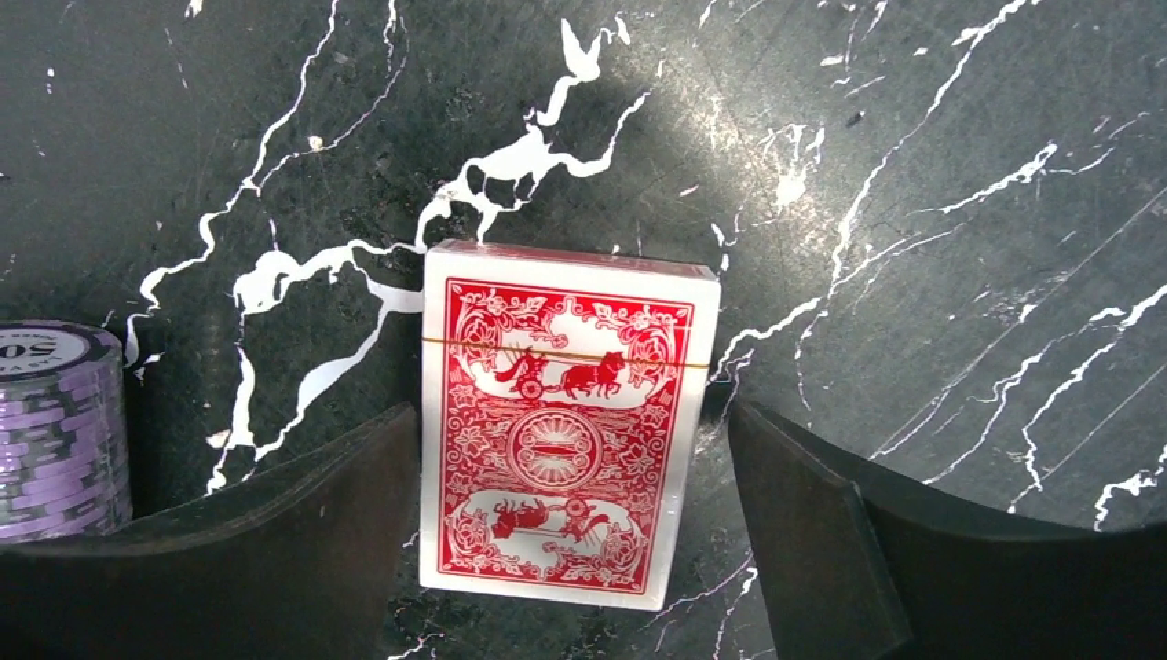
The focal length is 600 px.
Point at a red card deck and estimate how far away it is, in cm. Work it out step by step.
Position in the image: (569, 337)
Edge pixels: (422, 412), (691, 439)
Apparent size = √((691 - 422)² + (439 - 412)²) = 270 px
Real size ≈ 6.4 cm
Depth = focal length · real size / apparent size = 600 · 6.4 / 270 = 14.2 cm
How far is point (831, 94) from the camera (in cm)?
13.3
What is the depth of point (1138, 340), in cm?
15.0
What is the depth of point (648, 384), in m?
0.14
